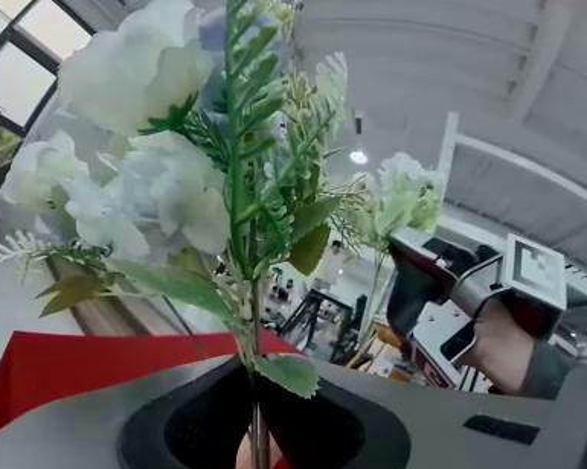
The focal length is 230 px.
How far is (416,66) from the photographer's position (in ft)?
5.220

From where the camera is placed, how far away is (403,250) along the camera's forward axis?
25.7cm

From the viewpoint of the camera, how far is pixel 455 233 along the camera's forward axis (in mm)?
840

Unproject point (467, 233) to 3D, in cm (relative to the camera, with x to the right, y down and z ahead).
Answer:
(66.3, -0.8, 80.0)

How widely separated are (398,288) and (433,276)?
4.6cm

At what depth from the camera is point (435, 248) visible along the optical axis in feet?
0.744

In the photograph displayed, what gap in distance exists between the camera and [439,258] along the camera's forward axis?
21.9 cm

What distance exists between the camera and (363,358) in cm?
52.6

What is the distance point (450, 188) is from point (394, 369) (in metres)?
1.053

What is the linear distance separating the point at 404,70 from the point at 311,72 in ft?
2.934

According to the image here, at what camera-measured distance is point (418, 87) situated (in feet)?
5.819

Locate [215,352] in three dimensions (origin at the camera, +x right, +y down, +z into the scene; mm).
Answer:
(-167, 266, 457)

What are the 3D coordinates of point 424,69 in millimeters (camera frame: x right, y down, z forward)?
(1110, -1334, 1585)

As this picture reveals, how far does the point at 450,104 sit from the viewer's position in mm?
1756

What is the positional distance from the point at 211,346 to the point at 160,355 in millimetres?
161

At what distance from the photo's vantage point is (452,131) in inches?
37.02

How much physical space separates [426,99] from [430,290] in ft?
7.632
